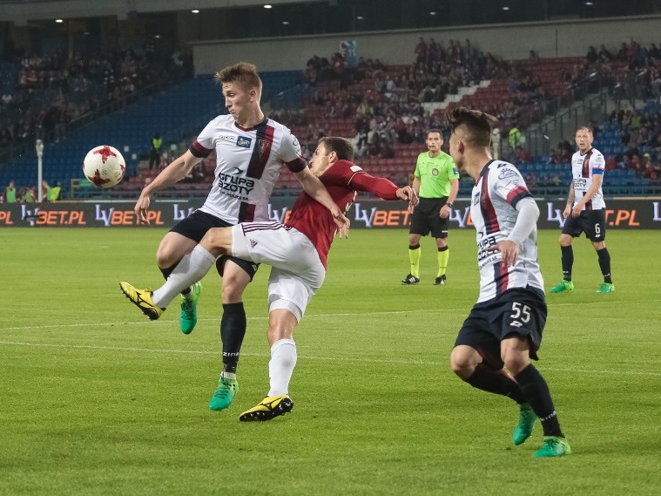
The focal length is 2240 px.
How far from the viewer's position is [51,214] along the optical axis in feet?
257

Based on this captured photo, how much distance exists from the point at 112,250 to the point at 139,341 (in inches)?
1181

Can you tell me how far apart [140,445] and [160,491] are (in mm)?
2075

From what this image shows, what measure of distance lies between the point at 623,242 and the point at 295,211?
1553 inches

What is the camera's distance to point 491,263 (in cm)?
1219

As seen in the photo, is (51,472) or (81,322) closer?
(51,472)

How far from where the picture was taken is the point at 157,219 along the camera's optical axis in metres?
74.8

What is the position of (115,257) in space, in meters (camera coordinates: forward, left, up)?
(46.41, 4.45, -0.20)

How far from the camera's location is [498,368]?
12422mm

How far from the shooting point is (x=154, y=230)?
71.4 m

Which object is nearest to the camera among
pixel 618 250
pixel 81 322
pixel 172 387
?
pixel 172 387

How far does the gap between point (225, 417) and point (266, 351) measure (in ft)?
19.5

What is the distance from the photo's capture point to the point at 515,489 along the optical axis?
1031cm

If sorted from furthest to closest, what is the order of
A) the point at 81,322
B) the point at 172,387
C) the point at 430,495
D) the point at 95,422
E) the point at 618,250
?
the point at 618,250
the point at 81,322
the point at 172,387
the point at 95,422
the point at 430,495

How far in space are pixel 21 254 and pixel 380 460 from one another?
37559 millimetres

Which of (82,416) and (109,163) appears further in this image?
(109,163)

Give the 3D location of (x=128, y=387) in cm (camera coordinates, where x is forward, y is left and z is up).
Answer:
(1622, 146, -101)

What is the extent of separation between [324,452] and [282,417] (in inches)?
83.6

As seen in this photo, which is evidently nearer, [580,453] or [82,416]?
[580,453]

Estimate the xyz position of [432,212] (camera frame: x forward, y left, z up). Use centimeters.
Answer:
(3566, -162, 57)

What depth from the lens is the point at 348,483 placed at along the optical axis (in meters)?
10.6

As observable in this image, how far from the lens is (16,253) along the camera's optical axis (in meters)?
49.6

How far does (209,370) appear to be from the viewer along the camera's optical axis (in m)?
18.0
